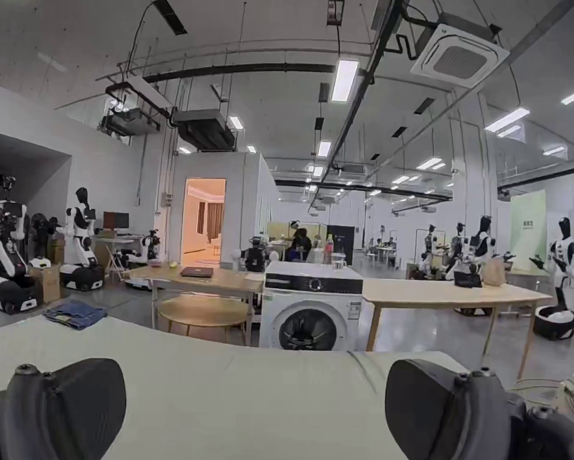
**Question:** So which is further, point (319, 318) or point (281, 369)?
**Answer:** point (319, 318)

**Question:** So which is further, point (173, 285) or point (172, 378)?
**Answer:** point (173, 285)

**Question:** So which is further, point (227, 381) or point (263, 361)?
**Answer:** point (263, 361)

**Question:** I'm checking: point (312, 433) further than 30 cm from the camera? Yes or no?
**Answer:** yes

